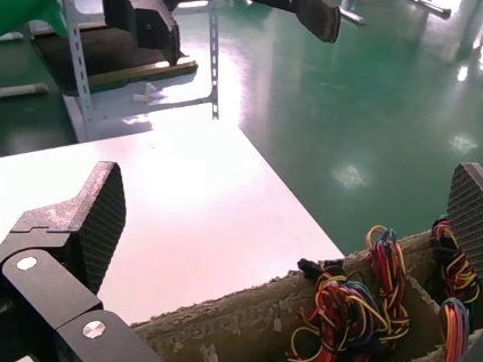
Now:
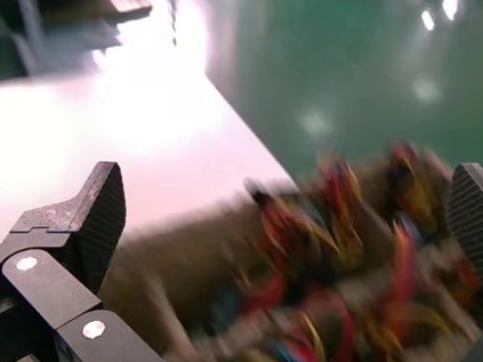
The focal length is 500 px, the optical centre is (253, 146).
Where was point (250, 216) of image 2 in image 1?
[298, 285]
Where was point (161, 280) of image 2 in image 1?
[212, 349]
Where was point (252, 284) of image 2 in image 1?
[301, 356]
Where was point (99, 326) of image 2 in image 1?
on the gripper
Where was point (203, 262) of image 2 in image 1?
[252, 331]
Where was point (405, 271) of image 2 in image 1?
[453, 342]
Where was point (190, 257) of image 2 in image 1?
[240, 327]
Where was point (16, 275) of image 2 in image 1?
on the gripper
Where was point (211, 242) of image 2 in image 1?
[261, 312]
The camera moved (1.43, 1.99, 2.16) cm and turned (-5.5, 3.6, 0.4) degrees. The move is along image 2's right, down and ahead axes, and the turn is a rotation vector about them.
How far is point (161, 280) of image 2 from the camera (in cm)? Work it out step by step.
In image 1: (212, 349)
Lens distortion: small
Corrected for the turn = (212, 349) rotated by (5.5, -3.6, -0.4) degrees = (183, 297)
Disparity in x = 183 - 161 = 22 px
Pixels from centre = 183 - 253 = -70 px
Depth = (focal length * move right - pixels from centre * move ahead) / disparity = (500 * 1.43 - (-70) * 2.16) / 22 = (715 - (-151.2)) / 22 = 866.2 / 22 = 39.4 cm
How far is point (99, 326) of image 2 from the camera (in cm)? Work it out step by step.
In image 1: it moves with the camera, so can't triangulate
Depth ~ 8.1 cm
